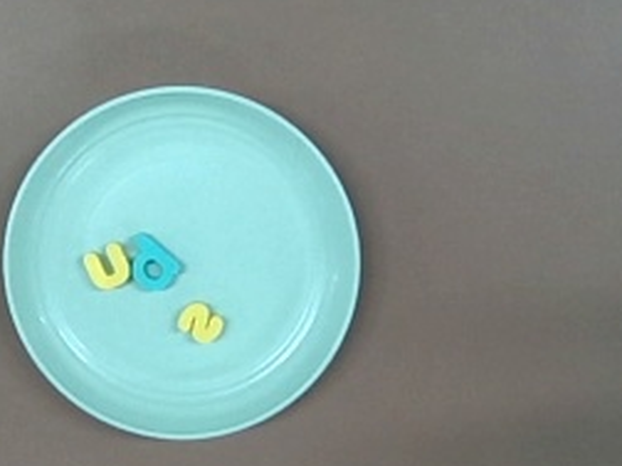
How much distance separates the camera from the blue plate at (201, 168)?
about 540 mm
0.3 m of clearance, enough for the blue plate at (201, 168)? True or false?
true
